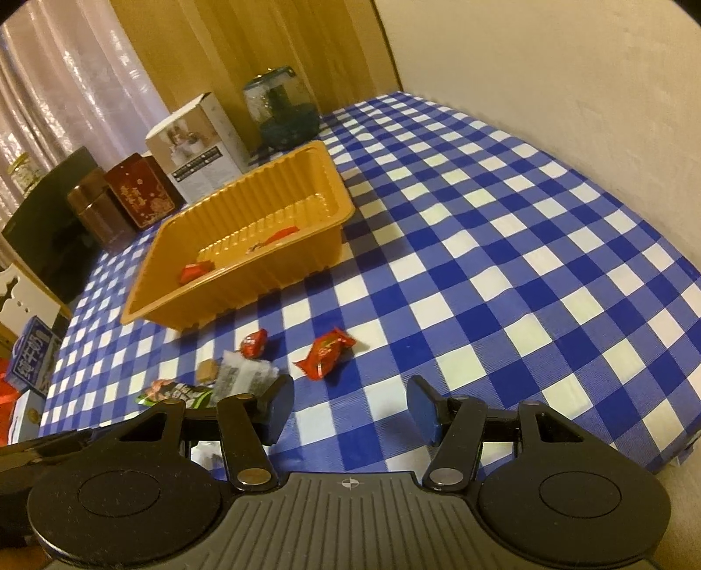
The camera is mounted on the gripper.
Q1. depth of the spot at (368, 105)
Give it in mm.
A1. about 634 mm

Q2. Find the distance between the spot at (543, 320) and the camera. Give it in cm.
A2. about 20.9 cm

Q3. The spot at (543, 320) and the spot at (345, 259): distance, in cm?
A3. about 19.4 cm

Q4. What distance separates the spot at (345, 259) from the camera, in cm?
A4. about 32.4 cm

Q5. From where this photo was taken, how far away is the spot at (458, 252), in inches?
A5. about 11.1 in

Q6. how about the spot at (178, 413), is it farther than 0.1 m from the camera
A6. no

